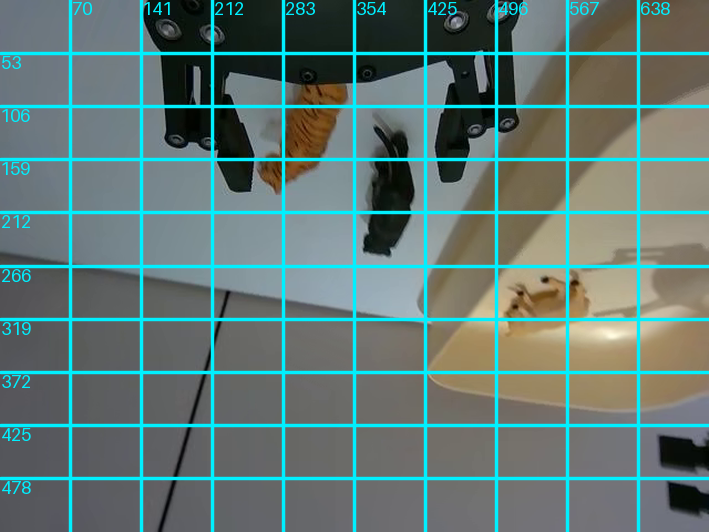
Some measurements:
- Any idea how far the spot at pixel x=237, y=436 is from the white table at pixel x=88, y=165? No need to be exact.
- Roughly 26 centimetres in a straight line.
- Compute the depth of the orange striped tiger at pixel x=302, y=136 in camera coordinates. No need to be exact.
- Roughly 23 centimetres.
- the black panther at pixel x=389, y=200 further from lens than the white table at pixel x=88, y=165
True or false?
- false
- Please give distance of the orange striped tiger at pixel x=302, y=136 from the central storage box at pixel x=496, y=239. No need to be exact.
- approx 15 centimetres
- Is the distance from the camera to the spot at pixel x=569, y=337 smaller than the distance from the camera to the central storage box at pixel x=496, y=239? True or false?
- false
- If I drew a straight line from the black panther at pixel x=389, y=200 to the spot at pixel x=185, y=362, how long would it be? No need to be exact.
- They're about 28 centimetres apart.
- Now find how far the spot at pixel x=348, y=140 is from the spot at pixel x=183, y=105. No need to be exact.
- Close to 17 centimetres.
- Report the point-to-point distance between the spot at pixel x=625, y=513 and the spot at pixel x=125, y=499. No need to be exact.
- Estimated: 46 centimetres.
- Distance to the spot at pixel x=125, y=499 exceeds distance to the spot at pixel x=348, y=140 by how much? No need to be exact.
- Around 5 centimetres deeper.
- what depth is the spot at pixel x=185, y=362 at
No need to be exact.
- Maybe 42 centimetres.
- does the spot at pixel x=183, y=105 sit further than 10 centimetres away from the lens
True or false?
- true
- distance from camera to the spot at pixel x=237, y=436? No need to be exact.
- It's 40 centimetres away.
